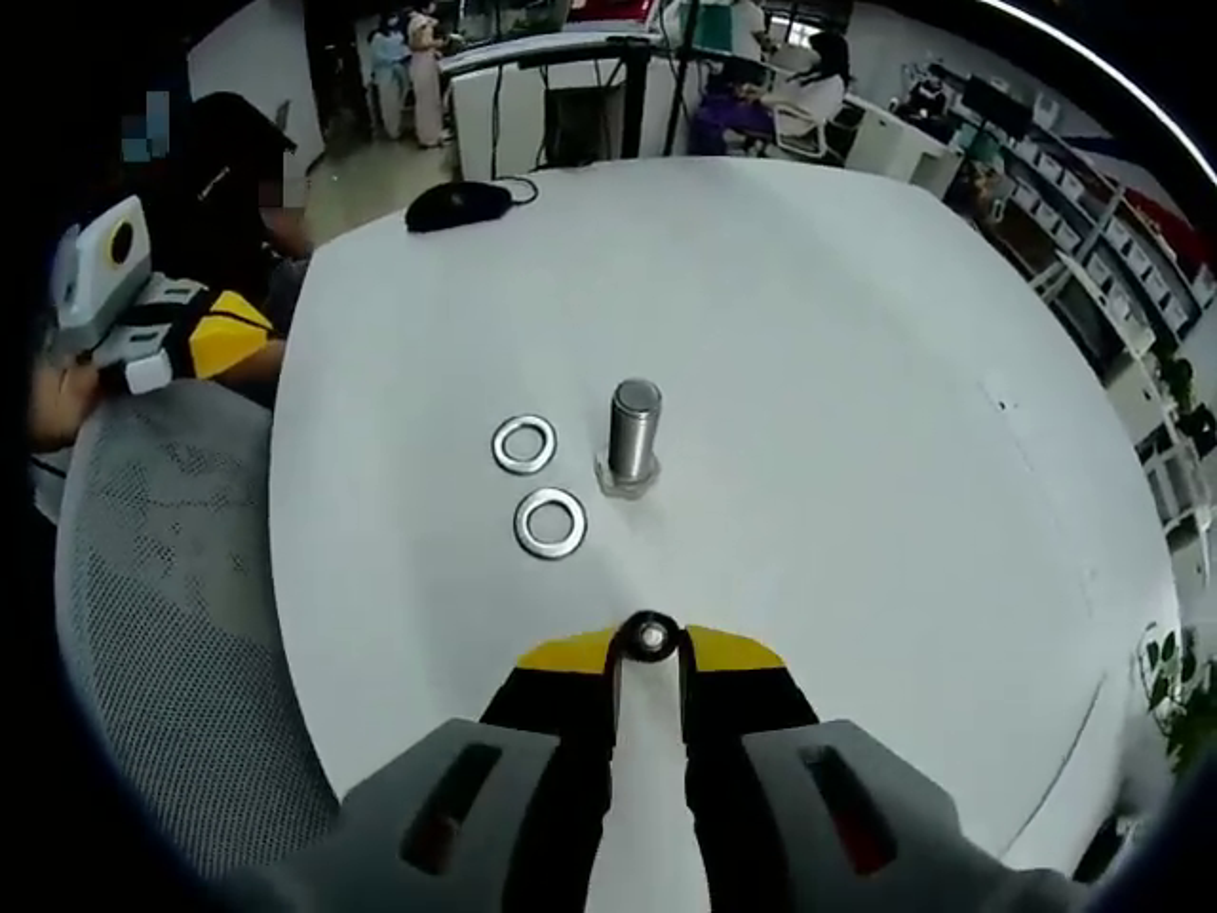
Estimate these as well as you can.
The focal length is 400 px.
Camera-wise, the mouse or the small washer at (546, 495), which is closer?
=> The small washer.
